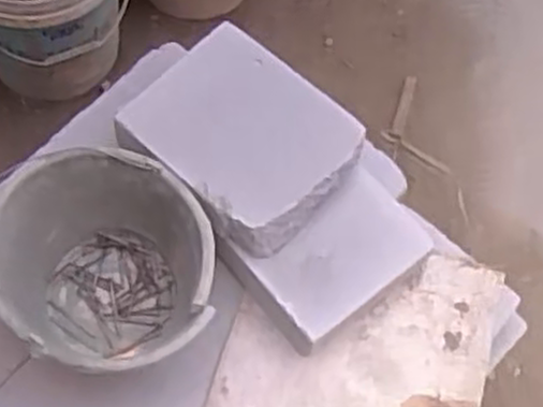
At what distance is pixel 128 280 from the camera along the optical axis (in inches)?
40.37

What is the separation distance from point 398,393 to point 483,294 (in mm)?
174

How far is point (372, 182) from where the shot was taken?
1082mm

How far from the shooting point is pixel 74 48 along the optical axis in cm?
146.1

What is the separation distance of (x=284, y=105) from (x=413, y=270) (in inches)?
10.60

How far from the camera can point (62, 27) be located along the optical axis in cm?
136.7

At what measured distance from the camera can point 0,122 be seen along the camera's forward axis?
62.17 inches

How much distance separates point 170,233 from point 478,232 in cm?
79.5

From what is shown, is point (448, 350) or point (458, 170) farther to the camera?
point (458, 170)

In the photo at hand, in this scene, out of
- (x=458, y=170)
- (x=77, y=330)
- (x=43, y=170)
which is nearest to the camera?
(x=43, y=170)

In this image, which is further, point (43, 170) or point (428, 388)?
point (428, 388)

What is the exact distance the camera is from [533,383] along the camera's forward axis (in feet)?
4.95

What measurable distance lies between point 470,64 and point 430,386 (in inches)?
33.67

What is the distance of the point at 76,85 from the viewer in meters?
1.59

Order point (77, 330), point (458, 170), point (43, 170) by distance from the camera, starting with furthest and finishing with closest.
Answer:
point (458, 170) > point (77, 330) > point (43, 170)

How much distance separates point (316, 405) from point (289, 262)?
17.0 cm

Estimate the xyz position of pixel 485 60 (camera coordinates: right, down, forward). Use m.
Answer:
(0.422, -0.284, 1.675)

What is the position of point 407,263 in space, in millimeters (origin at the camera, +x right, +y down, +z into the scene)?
(160, 71, 1011)

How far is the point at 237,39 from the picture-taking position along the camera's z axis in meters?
1.01

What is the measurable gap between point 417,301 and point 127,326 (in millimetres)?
361

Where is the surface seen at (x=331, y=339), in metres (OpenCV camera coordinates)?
(0.070, 0.164, 1.023)

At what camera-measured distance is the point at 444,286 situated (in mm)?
1067

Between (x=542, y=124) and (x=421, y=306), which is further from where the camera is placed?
(x=542, y=124)
